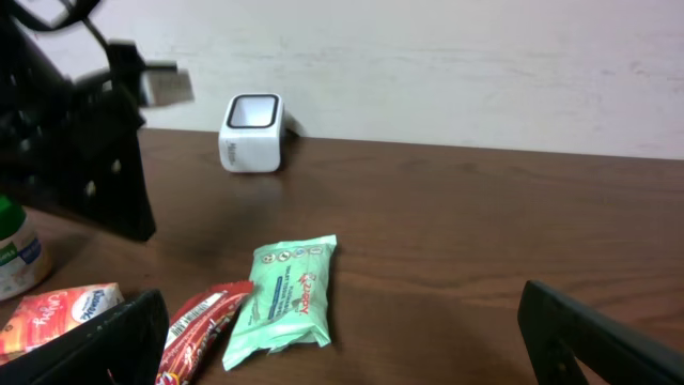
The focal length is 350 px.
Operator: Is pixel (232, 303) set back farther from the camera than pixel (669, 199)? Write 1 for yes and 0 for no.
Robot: 0
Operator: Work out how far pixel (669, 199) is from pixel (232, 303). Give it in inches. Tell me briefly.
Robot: 21.5 inches
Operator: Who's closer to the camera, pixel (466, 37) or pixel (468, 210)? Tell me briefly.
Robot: Pixel (468, 210) is in front.
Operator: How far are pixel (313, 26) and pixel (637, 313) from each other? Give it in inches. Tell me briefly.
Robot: About 21.0 inches, straight-line.
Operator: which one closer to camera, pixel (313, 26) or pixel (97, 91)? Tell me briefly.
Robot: I'd say pixel (97, 91).
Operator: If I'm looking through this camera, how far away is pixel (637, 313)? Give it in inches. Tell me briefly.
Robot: It's roughly 11.6 inches from the lens.
